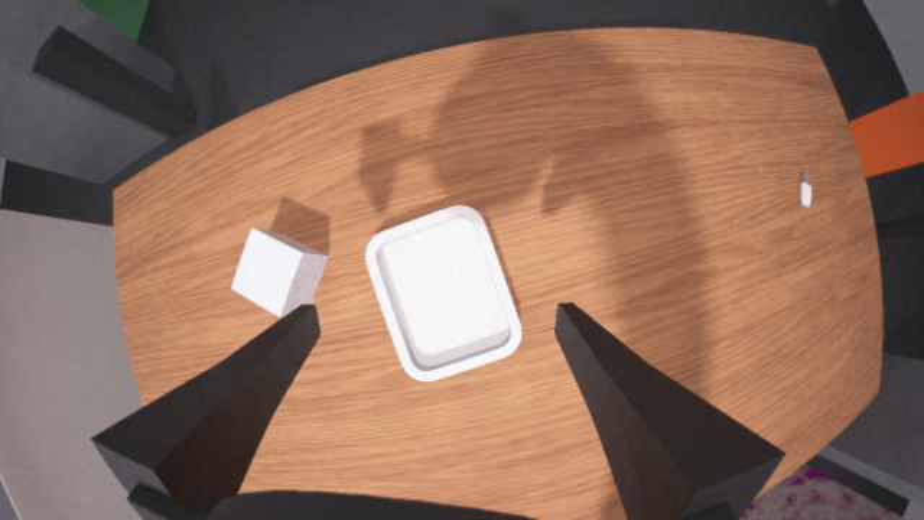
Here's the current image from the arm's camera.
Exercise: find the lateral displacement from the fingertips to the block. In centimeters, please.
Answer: It comes to 10.5 cm to the left.
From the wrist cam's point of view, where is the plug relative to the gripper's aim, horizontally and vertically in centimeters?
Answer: 35.6 cm to the right and 6.4 cm up.
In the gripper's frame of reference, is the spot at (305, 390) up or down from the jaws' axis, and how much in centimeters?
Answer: Jog 10.4 cm down.
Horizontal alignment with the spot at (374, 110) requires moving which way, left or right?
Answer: Left, I think.
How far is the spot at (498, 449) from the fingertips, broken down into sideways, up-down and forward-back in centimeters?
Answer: I'd say 4.0 cm to the right, 14.1 cm down and 5.6 cm forward.
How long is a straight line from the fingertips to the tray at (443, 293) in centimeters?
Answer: The gap is 9.9 cm.
